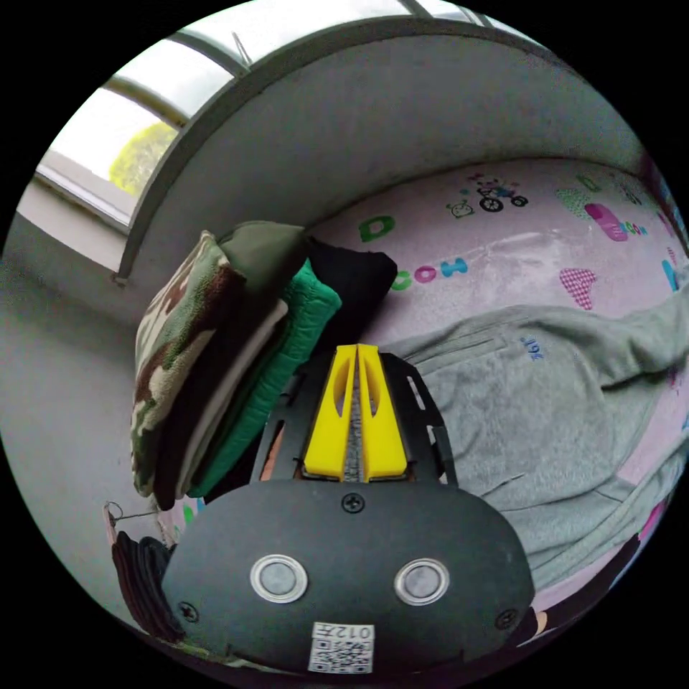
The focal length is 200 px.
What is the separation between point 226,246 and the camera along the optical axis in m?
0.192

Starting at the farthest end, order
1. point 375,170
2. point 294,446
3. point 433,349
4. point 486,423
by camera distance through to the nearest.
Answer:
1. point 375,170
2. point 433,349
3. point 486,423
4. point 294,446

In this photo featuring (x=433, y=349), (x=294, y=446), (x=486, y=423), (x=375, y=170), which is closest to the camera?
(x=294, y=446)

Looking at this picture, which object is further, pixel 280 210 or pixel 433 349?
pixel 280 210

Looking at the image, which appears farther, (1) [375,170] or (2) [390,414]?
(1) [375,170]

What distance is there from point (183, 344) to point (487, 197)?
63.3cm

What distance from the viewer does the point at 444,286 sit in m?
0.330

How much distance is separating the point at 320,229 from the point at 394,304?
1.237ft

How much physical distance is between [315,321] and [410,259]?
9.95 inches

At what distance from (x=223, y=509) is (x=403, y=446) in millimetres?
64

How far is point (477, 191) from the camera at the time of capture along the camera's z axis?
0.344 meters

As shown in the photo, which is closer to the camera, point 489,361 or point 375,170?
point 489,361

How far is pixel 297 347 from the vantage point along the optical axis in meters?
0.267

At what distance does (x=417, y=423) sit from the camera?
7.6 centimetres

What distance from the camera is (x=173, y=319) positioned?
0.527 feet

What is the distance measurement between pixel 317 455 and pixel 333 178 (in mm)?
617

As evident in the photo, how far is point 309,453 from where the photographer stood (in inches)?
2.60

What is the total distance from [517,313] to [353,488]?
1.108ft

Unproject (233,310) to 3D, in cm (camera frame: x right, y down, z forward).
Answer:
(-11.1, -3.9, 17.8)

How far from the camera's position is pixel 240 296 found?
0.579ft

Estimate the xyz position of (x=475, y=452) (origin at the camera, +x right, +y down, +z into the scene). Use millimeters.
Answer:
(157, 124, 199)

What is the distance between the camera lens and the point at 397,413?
0.081m

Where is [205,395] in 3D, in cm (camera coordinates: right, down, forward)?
(-16.7, 5.3, 20.2)
